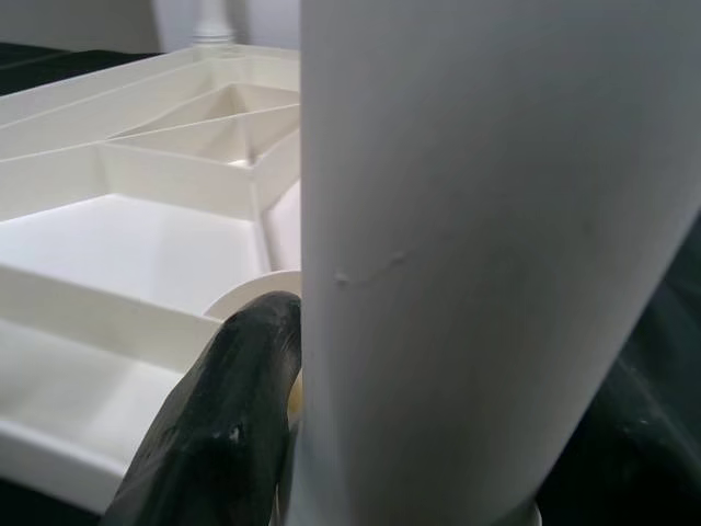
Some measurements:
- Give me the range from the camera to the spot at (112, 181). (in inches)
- Roughly 11.5 inches
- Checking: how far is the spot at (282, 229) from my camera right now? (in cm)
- Roughly 25.9 centimetres
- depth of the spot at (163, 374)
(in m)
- Roughly 0.178 metres
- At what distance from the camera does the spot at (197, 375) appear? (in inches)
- Roughly 2.5 inches
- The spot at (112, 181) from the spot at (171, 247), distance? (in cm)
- Roughly 8.4 centimetres
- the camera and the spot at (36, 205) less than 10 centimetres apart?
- No
